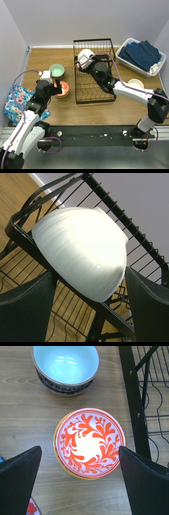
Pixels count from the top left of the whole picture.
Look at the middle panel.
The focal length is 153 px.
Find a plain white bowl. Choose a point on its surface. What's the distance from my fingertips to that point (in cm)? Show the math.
Where the fingertips would meet: at (90, 270), depth ≈ 14.9 cm
Plain white bowl: at (82, 247), depth ≈ 12.8 cm
Forward = object depth - fingertip depth = 12.8 - 14.9 = -2.1 cm
Right of the fingertips ≈ -0.6 cm
Down from the fingertips ≈ -2.2 cm
Straight-line distance = sqrt(forward^2 + right^2 + down^2) = sqrt((-2.1)^2 + (-0.6)^2 + (-2.2)^2) = 3.1 cm
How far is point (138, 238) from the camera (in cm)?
32.7
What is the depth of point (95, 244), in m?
0.136
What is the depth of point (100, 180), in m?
0.488
